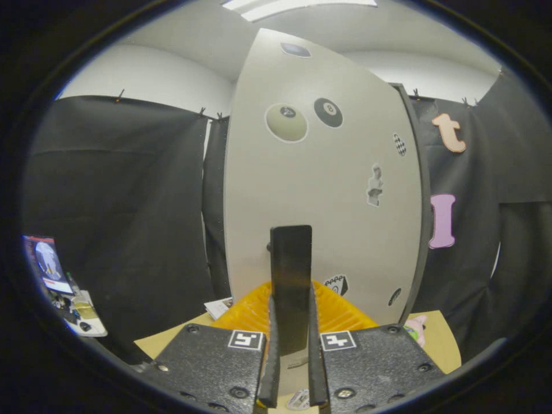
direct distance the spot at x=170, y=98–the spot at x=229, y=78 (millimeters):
852
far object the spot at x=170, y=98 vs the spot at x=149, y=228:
spot at x=170, y=98
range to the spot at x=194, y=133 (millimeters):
1104
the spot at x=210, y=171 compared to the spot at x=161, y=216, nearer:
spot at x=161, y=216
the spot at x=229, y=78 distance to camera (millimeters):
1544
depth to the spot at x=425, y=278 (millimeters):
641
